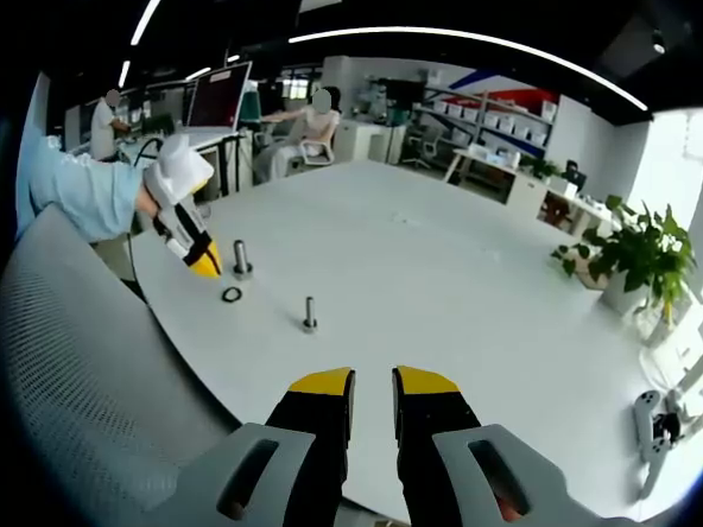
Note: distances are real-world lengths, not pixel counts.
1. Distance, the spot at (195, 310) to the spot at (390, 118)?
around 420.5 cm
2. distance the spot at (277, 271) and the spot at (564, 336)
around 57.5 cm
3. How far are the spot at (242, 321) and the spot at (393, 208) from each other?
around 55.4 cm
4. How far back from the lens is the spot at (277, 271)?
around 43.5 cm
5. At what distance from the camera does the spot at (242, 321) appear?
around 33.4 cm
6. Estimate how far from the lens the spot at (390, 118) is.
around 362.1 cm
